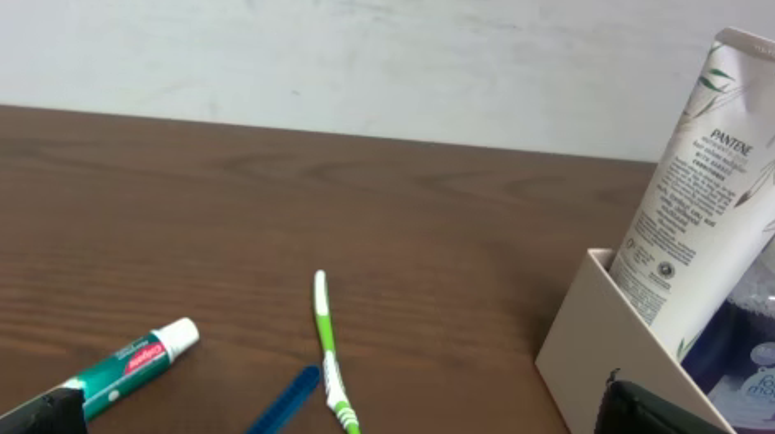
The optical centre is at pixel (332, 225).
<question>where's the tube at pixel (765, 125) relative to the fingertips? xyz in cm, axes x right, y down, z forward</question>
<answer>[17.8, -7.4, 12.1]</answer>
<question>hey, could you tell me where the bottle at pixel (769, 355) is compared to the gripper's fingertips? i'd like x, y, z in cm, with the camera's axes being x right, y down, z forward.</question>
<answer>[22.1, 3.3, 17.2]</answer>
